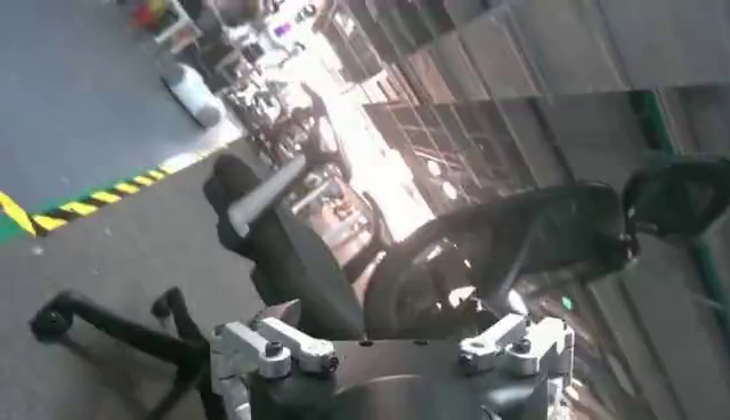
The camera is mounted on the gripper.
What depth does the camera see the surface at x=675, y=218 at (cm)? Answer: 65 centimeters
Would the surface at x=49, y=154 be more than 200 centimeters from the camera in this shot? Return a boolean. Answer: false
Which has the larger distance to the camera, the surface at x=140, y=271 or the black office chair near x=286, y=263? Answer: the surface at x=140, y=271
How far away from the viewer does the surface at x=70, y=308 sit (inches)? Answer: 30 inches
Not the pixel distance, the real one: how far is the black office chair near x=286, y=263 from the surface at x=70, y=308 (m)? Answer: 0.47 meters
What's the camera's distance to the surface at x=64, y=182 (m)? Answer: 1.13 meters
